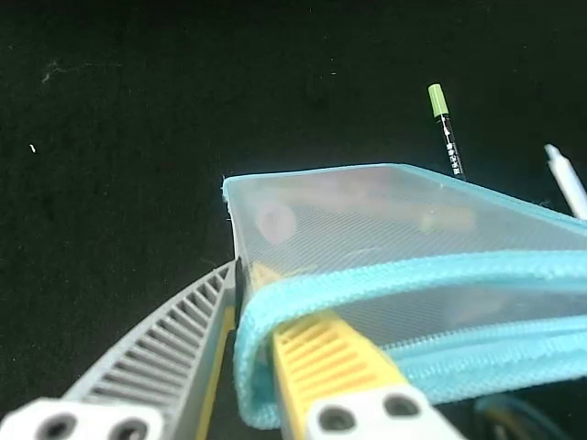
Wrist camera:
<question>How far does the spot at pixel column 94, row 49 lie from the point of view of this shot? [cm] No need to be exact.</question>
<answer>33</answer>
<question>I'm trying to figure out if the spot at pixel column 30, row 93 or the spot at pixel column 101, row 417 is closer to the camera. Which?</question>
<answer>spot at pixel column 101, row 417</answer>
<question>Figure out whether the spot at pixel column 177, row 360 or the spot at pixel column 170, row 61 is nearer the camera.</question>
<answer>spot at pixel column 177, row 360</answer>
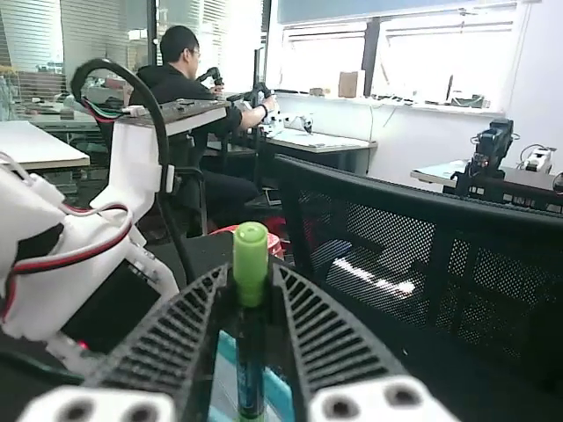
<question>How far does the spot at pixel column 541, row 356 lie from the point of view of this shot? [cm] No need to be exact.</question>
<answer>42</answer>
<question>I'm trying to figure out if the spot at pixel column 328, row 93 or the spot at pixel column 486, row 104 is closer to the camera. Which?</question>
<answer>spot at pixel column 486, row 104</answer>
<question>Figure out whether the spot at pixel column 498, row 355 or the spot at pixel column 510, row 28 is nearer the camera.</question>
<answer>spot at pixel column 498, row 355</answer>
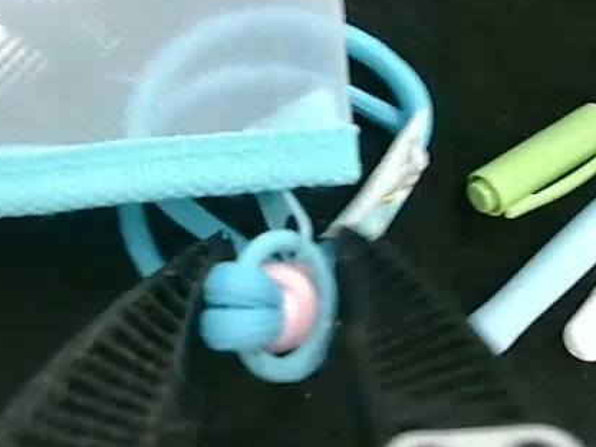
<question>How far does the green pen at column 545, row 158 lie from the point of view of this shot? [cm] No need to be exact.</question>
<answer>16</answer>
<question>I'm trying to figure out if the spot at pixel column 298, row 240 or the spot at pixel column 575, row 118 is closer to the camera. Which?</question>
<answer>spot at pixel column 298, row 240</answer>
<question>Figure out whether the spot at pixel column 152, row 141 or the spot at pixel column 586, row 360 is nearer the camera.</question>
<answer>spot at pixel column 152, row 141</answer>
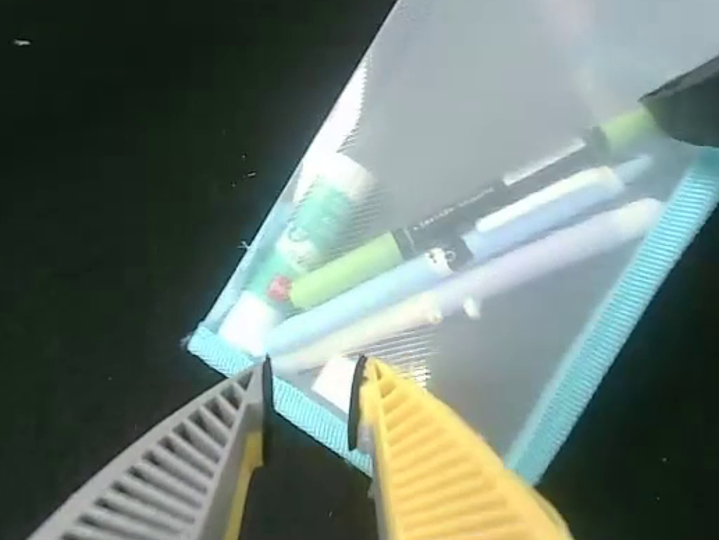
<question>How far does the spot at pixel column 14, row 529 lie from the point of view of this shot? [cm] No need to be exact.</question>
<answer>22</answer>
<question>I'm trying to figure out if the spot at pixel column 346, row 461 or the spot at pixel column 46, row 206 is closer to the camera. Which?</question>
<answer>spot at pixel column 346, row 461</answer>
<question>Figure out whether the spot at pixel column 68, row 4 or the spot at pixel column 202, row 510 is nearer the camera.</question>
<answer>spot at pixel column 202, row 510</answer>
